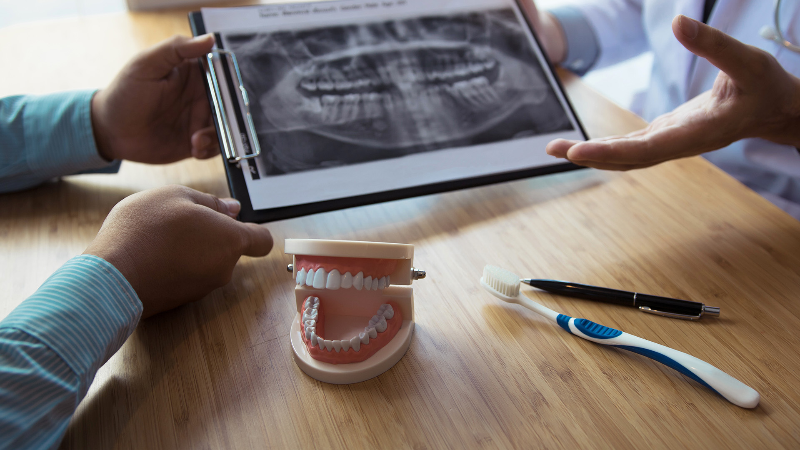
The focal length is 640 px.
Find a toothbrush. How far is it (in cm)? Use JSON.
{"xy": [622, 340], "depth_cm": 37.9}
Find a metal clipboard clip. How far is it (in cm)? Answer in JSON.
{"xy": [222, 112], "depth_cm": 50.1}
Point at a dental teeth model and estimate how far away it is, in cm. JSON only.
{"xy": [350, 307], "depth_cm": 39.0}
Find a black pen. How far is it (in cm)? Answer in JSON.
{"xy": [628, 298], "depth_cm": 41.6}
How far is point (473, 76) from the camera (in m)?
0.58
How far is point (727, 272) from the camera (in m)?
0.44
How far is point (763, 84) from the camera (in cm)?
45.3
